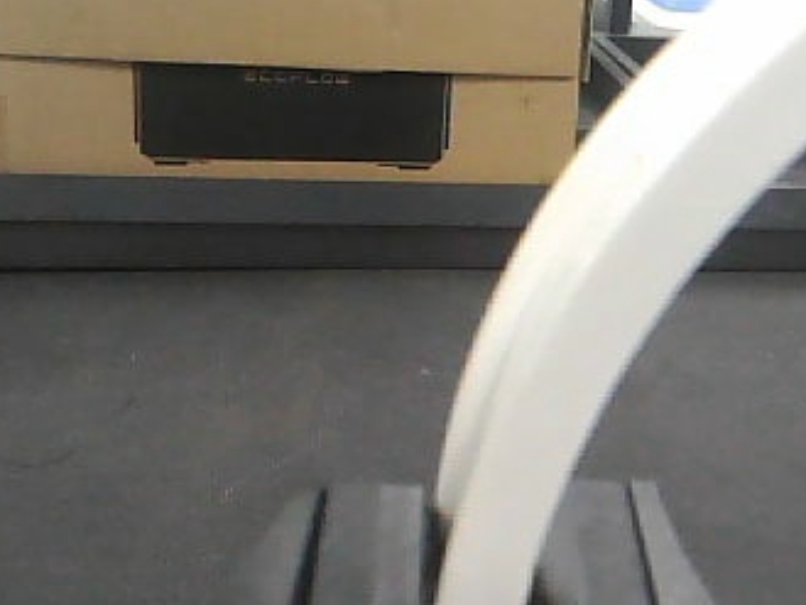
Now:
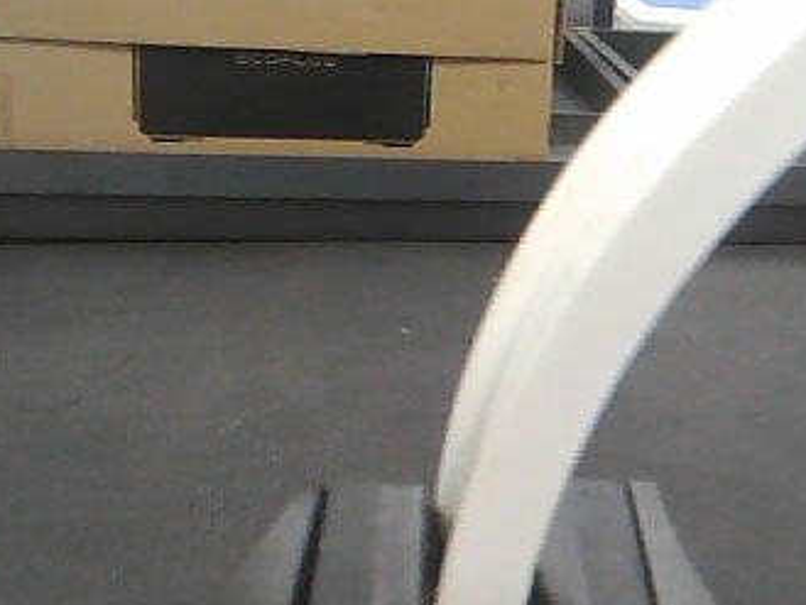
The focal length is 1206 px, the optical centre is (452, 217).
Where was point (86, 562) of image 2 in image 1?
out of view
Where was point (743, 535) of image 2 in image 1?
out of view
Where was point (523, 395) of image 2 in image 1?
moved
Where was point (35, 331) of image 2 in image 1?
[28, 371]
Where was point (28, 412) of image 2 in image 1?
[18, 465]
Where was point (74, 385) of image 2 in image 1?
[69, 433]
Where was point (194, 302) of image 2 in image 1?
[199, 337]
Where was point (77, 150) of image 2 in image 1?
[74, 173]
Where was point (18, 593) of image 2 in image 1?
out of view
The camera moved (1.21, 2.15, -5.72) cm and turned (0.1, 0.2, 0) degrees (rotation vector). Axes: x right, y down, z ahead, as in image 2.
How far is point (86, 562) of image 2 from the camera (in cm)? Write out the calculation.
In image 1: out of view, so can't triangulate
Estimated depth ≈ 61.4 cm
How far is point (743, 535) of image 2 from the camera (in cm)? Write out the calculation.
In image 1: out of view, so can't triangulate
Estimated depth ≈ 67.6 cm
